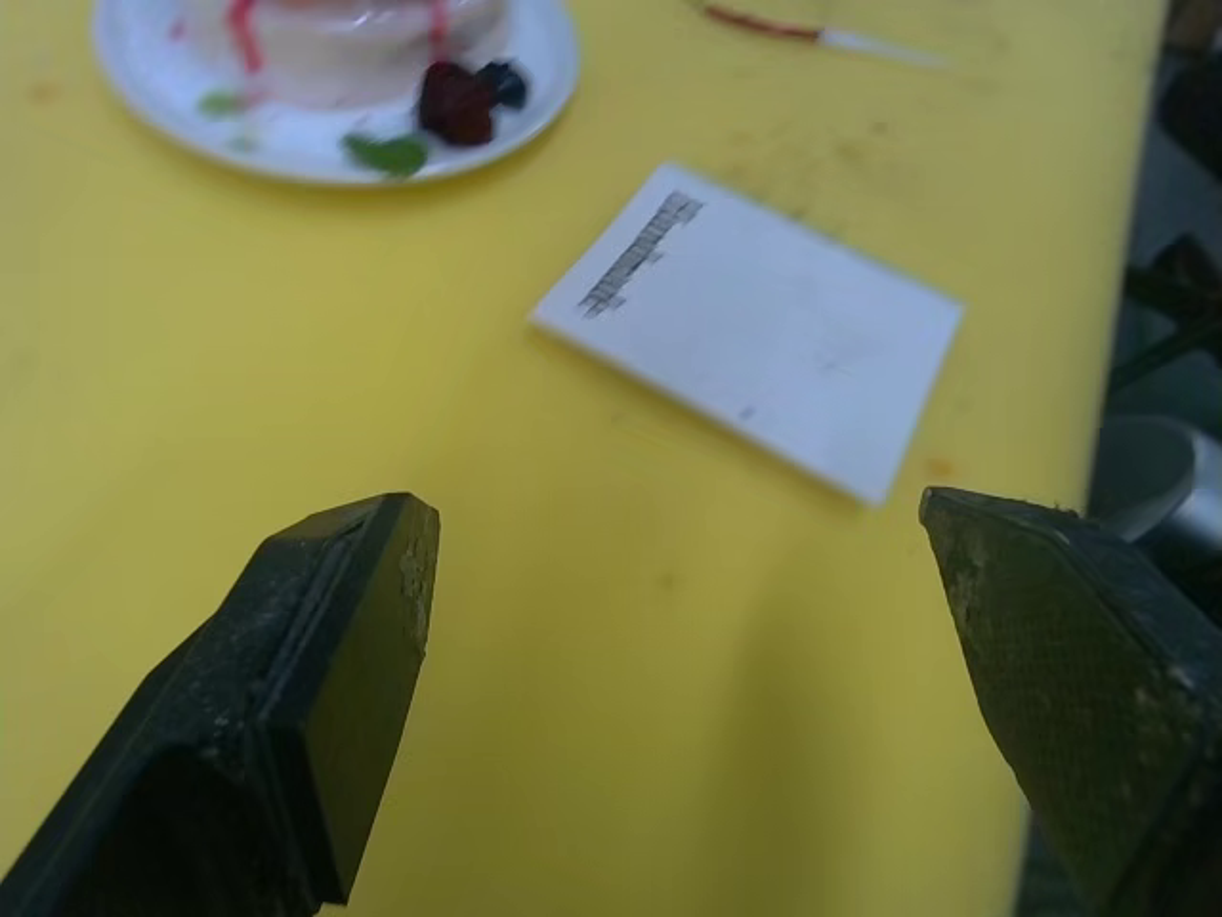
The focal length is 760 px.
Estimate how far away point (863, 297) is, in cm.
19.9
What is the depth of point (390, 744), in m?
0.079
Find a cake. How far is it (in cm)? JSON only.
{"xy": [308, 52], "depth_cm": 18.0}
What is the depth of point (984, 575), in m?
0.086
